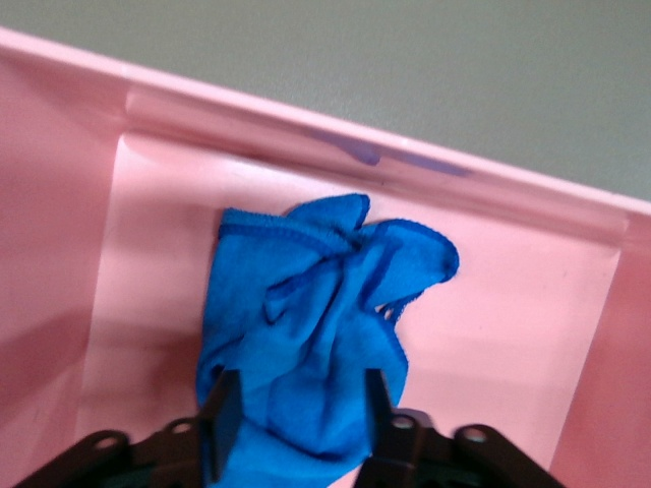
Q: Please report the left/right offset of the box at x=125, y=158 from the gripper. Report lengths in m. Tell me briefly.
A: From here, 0.089 m to the left.
Q: Along the approach axis, how far is the box ahead of the jaws, in m? Tell me briefly.
A: Roughly 0.042 m ahead of the tips.
Q: To line the tool tip up with the box, do you move up or down in the image? Tell me briefly.
A: Up, in the camera frame.
